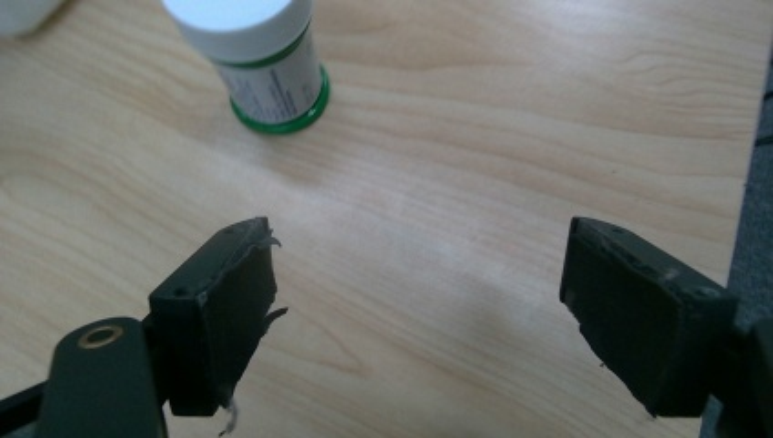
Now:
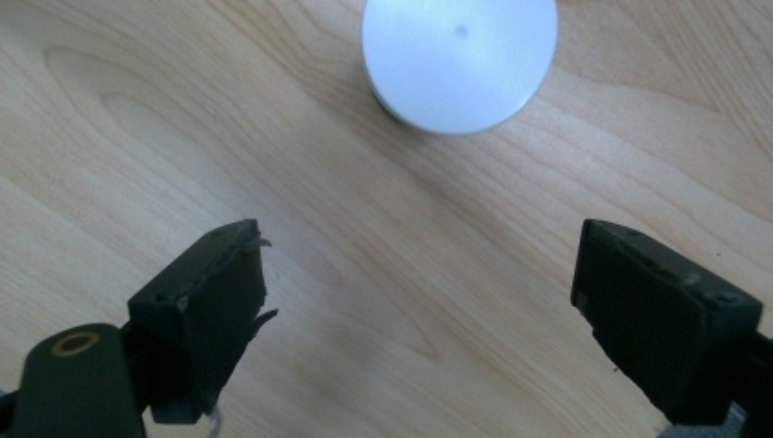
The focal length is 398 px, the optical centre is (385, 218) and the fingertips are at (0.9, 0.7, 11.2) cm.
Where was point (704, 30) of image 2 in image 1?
[487, 21]
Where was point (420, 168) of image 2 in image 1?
[293, 168]
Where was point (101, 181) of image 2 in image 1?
out of view
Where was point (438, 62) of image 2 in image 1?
out of view
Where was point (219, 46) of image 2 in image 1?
[108, 118]
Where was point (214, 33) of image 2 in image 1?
[104, 111]
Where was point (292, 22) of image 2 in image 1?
[168, 90]
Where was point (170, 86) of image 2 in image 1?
[62, 156]
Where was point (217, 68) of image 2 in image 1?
[105, 133]
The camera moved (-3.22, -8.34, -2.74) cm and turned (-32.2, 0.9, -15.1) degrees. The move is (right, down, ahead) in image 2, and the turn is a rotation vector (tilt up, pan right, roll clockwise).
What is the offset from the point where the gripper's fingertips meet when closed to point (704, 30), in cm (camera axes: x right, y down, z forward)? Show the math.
Match in image 1: (487, 21)
Lens distortion: small
Without the rotation = (487, 21) rotated by (32.2, -0.9, 15.1) degrees = (665, -350)
Shift in y = -350 − 30 = -380 px
Pixels from centre = -350 − 218 = -568 px
Depth = (focal length × move down − pixels from centre × move ahead) / shift = (398 × (-8.34) − (-568) × (-2.74)) / (-380) = (-3319.32 − 1556.32) / (-380) = -4875.64 / (-380) = 12.8 cm
Right of the camera ≈ 10.4 cm
Down from the camera ≈ -6.1 cm
Offset = (right, down, depth) − fingertips = (10.4, -6.1, 12.8) − (0.9, 0.7, 11.2) = (9.5, -6.8, 1.6) cm
Would the fingertips close on that exact spot? no
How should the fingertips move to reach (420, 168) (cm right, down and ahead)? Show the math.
Match in image 1: (293, 168)
Lens distortion: small
Without the rotation = (293, 168) rotated by (32.2, -0.9, 15.1) degrees = (315, -141)
Shift in y = -141 − 168 = -309 px
Pixels from centre = -141 − 218 = -359 px
Depth = (focal length × move down − pixels from centre × move ahead) / shift = (398 × (-8.34) − (-359) × (-2.74)) / (-309) = (-3319.32 − 983.66) / (-309) = -4302.98 / (-309) = 13.9 cm
Right of the camera = (x − centre x) × depth / focal length = (420 − 385) × 13.9 / 398 = 1.2 cm
Down from the camera = (y − centre y) × depth / focal length = (168 − 218) × 13.9 / 398 = -1.7 cm
Offset = (right, down, depth) − fingertips = (1.2, -1.7, 13.9) − (0.9, 0.7, 11.2) = (0.3, -2.4, 2.7) cm
Would the fingertips close on that exact spot? no
